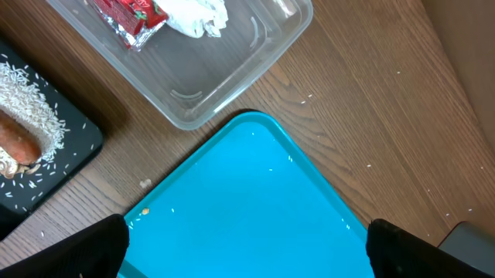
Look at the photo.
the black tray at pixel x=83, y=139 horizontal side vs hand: Left
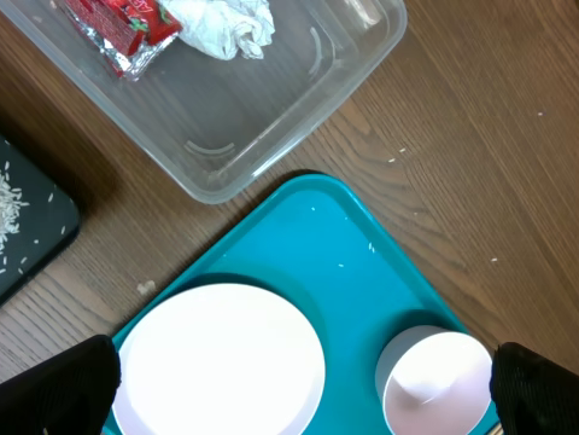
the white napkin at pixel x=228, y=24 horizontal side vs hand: Left
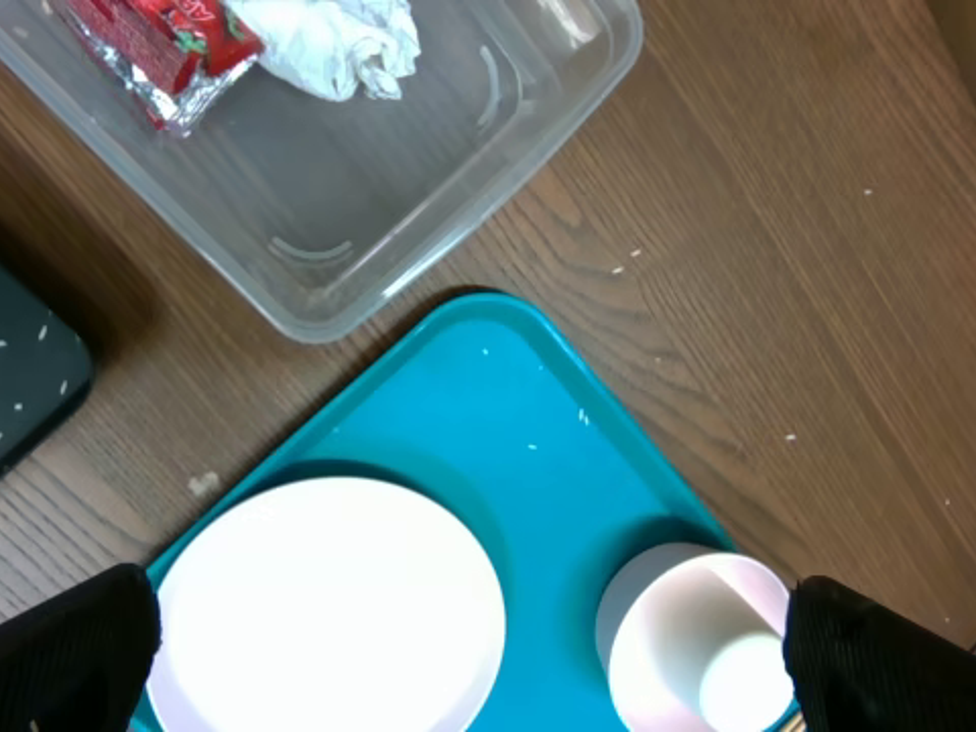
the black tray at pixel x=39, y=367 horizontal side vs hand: Left
